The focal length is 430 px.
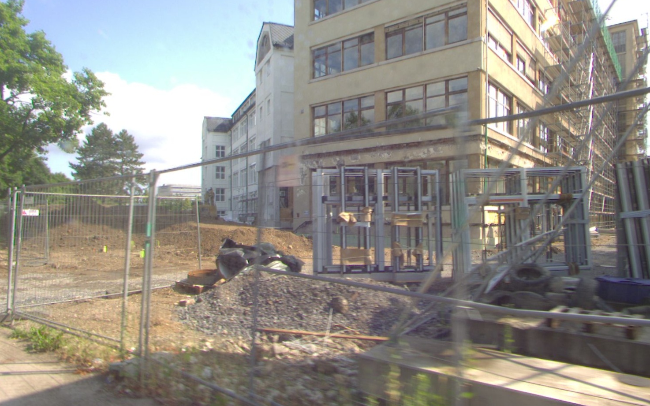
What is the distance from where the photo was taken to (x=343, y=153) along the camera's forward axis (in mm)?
27932

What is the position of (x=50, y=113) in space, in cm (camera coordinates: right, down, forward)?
(-1266, -399, 2034)

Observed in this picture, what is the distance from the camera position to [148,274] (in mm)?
12773

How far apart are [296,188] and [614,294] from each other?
83.0ft

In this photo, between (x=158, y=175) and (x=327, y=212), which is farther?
(x=327, y=212)

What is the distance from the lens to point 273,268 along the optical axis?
28.7ft

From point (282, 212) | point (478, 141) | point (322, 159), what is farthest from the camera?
point (282, 212)

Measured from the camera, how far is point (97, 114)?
75.9ft

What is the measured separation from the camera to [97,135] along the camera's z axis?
79.8m

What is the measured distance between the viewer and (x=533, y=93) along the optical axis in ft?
10.6

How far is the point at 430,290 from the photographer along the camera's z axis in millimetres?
9385

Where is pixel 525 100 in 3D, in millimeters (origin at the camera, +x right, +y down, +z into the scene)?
(1501, -735, 3218)

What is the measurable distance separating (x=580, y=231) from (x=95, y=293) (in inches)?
402

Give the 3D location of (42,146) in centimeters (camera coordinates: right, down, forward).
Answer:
(-1321, -255, 2060)

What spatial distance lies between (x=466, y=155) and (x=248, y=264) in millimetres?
17061

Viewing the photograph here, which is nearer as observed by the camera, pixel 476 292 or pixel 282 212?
pixel 476 292

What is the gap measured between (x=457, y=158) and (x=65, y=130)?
19885 millimetres

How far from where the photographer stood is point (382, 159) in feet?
84.7

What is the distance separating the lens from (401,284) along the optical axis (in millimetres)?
9295

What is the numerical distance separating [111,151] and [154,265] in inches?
2819

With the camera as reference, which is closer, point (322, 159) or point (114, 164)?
point (322, 159)

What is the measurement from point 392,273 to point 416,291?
2.27ft

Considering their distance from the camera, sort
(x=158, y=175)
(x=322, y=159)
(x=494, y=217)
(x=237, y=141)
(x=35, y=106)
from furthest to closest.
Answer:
(x=237, y=141), (x=322, y=159), (x=494, y=217), (x=35, y=106), (x=158, y=175)
